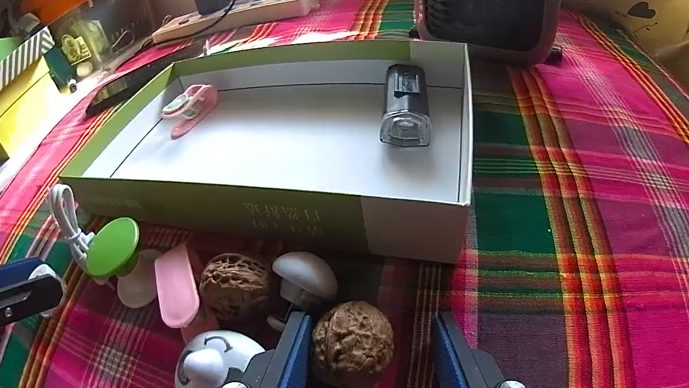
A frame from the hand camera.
Is the width of the white mushroom small enough for fingers that open to 4 cm? Answer yes or no.
Answer:
yes
When the white mushroom is moved to the pink clip, does it go right or left in the photo?
Answer:
left
does moving the white mushroom to the pink clip mean bringing it closer to the camera or farther from the camera?
Answer:
farther
Taking the pink clip as the fixed target, in which direction, right or left, must the walnut travel within the frame?
Answer:
left
